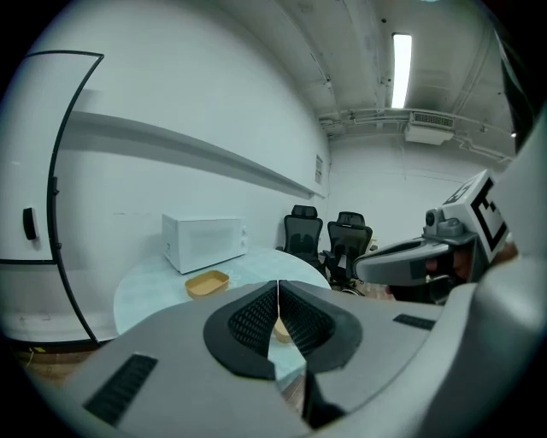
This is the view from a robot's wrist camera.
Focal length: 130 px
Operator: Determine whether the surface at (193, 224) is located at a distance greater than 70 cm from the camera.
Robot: no
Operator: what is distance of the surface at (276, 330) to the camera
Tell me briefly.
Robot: The surface at (276, 330) appears at a camera distance of 0.277 m.
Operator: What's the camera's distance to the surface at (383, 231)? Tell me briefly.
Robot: From the viewpoint of this photo, the surface at (383, 231) is 2.335 m away.
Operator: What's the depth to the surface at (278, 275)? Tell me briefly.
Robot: Looking through the camera, the surface at (278, 275) is about 0.627 m away.
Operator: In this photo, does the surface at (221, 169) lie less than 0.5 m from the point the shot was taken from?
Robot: no
